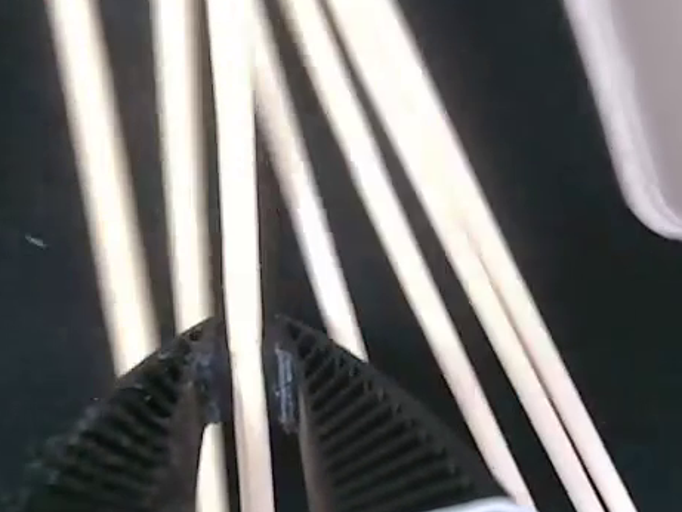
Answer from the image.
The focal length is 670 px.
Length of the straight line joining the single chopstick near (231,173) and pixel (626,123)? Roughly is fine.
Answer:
About 0.08 m
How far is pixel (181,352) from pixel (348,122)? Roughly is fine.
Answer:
About 0.06 m
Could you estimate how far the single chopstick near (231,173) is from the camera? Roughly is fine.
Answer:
About 0.12 m
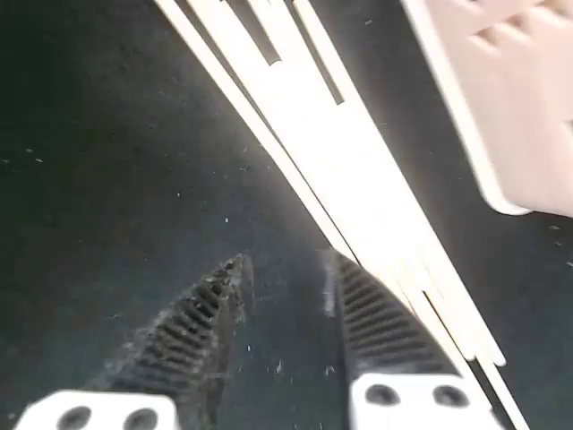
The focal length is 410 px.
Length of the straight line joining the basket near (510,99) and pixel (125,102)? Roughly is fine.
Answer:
About 0.15 m
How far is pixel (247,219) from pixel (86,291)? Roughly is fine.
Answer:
About 0.07 m
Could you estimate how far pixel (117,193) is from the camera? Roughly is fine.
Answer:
About 0.17 m
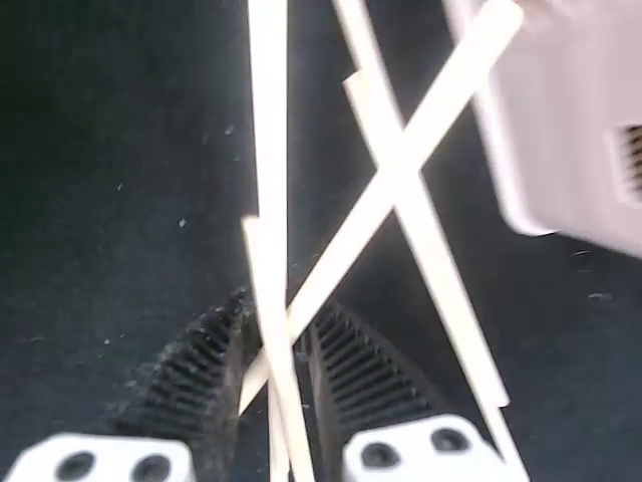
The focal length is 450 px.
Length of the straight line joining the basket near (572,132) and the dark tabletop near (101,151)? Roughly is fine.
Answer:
About 0.14 m
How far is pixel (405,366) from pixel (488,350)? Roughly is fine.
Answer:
About 0.11 m
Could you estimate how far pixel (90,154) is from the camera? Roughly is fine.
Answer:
About 0.15 m
